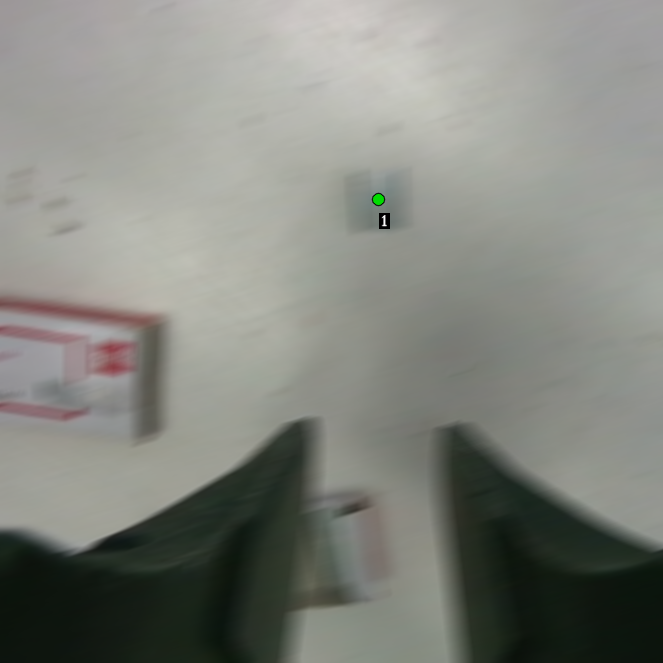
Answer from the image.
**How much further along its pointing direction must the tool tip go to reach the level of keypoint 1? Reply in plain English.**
Counting only the direction the gripper points, keypoint 1 is ahead of the jaw tips by 6.9 centimeters.

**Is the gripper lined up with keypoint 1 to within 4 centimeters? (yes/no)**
yes

